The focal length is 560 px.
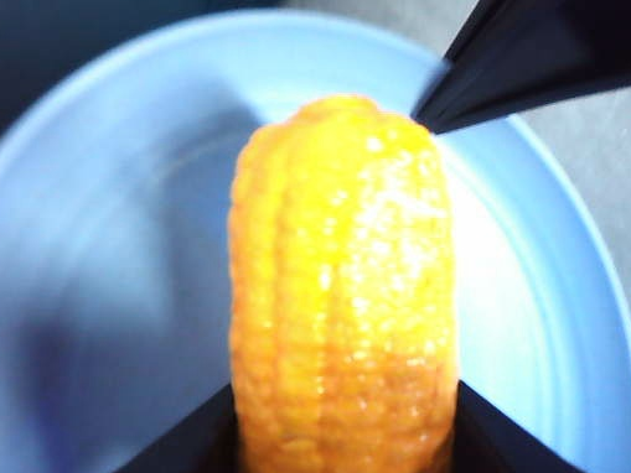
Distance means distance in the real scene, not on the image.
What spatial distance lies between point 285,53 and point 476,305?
113mm

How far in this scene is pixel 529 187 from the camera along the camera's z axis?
0.697ft

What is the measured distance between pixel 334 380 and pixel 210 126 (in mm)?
118

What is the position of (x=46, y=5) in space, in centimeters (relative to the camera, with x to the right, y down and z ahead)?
(-11.2, -9.7, 24.7)

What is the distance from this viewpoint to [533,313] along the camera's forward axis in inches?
8.24

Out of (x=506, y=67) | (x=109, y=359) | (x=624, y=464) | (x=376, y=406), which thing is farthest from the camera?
(x=624, y=464)

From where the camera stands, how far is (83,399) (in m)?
0.157

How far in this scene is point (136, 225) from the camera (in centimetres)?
17.0

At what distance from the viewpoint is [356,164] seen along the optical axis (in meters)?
0.090

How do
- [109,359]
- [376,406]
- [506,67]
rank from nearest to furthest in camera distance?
[376,406] < [506,67] < [109,359]

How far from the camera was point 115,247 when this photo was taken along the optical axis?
166 millimetres

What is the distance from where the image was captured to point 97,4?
255 mm

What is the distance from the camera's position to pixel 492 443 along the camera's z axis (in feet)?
0.290

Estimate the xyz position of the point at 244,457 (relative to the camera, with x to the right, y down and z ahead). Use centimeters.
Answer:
(-1.3, 4.0, 10.1)

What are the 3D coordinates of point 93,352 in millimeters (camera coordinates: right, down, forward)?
(-62, 32, 160)

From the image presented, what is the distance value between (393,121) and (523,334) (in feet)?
0.464

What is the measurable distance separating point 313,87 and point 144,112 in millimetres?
56

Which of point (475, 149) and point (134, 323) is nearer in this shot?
point (134, 323)

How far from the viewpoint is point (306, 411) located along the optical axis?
0.289 feet

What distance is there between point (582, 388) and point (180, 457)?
0.540ft

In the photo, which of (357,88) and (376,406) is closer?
(376,406)

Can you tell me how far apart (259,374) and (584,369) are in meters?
0.156

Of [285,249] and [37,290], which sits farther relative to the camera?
[37,290]
